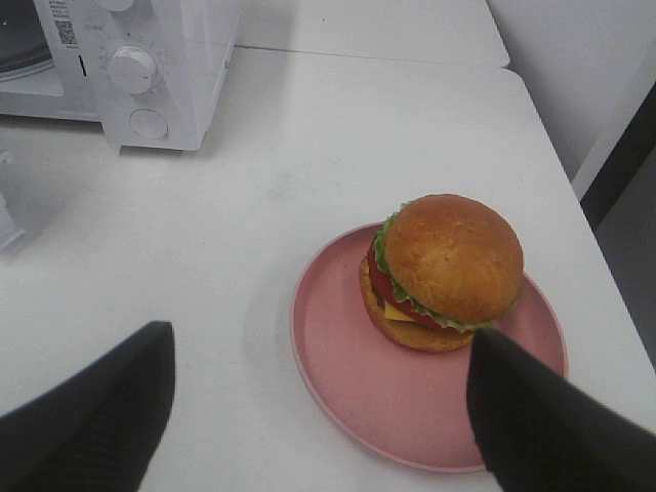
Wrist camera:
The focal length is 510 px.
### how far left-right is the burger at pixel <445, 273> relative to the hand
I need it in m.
0.078 meters to the right

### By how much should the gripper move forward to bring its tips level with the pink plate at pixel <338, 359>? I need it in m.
about 0.206 meters

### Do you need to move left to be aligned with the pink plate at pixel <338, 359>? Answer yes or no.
no

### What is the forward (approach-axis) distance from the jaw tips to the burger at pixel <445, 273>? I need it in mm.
about 191 millimeters

